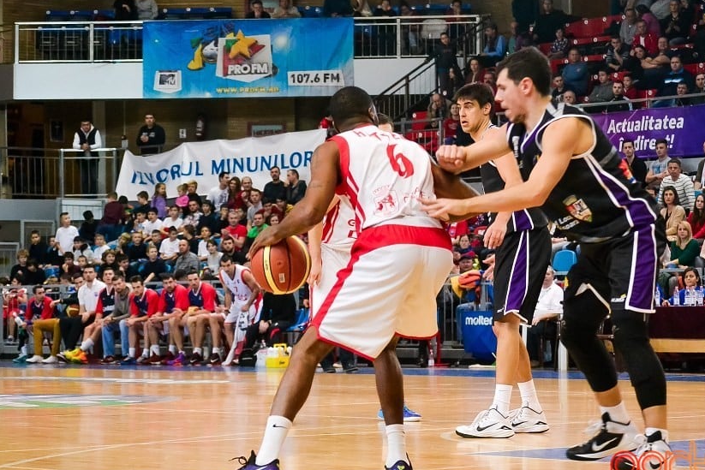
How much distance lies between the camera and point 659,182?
58.6 feet

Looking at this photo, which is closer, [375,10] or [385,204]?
[385,204]

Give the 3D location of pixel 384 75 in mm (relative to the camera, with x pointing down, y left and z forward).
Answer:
(-3426, -681, 27020)

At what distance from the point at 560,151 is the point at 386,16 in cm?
2251

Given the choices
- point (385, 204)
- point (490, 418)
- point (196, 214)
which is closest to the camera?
point (385, 204)

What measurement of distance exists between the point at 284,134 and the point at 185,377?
1015 centimetres

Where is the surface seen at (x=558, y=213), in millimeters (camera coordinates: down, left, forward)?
(-97, -939, 5721)

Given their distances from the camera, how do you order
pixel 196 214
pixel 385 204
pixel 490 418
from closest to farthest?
1. pixel 385 204
2. pixel 490 418
3. pixel 196 214

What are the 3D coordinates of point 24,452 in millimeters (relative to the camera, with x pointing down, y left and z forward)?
(1144, 1725, 6573)

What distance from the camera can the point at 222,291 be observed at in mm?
20006

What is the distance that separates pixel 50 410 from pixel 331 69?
711 inches

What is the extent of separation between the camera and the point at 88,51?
1132 inches

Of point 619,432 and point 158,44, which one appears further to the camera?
point 158,44

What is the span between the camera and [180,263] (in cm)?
2116

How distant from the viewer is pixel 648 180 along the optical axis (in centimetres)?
1789

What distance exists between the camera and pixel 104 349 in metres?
21.1

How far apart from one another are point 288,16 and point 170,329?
1070 cm

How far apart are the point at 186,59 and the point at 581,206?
75.1 feet

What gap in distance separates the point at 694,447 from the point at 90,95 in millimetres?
23842

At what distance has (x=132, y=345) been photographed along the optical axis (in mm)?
20594

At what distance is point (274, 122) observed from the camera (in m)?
30.1

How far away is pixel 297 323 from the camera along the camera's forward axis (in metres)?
18.3

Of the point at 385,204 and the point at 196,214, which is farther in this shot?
the point at 196,214
